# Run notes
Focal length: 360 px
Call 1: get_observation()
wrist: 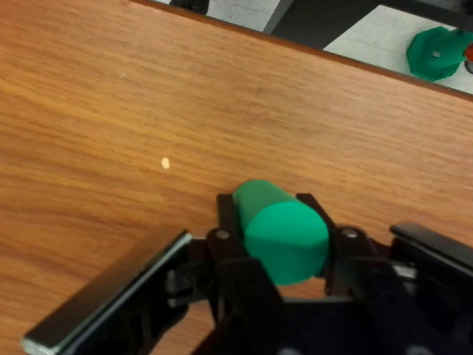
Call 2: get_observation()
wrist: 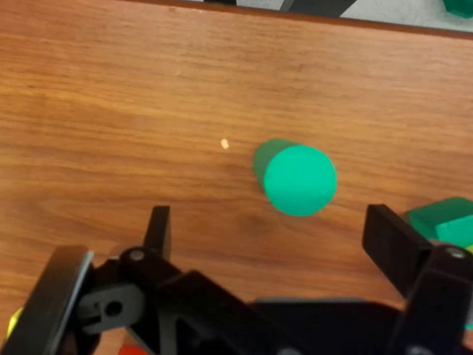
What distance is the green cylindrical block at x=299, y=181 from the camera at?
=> It's 15.4 cm away.
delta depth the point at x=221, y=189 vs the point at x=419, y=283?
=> The gap is 11.6 cm.
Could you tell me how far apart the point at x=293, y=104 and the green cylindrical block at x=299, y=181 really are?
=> Close to 6.9 cm.
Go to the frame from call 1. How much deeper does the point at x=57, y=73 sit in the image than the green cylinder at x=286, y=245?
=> About 4.5 cm further away.
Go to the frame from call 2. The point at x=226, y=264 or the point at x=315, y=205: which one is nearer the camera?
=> The point at x=315, y=205 is closer to the camera.
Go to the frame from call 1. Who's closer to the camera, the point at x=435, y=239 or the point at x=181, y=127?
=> The point at x=435, y=239 is nearer the lens.
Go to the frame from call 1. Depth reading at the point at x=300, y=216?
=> It's 13.0 cm away.
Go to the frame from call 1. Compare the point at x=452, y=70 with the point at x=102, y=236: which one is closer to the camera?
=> The point at x=102, y=236 is closest.
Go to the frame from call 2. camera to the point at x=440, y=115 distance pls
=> 21.1 cm.
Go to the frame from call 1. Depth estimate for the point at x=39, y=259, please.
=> Roughly 18.0 cm.
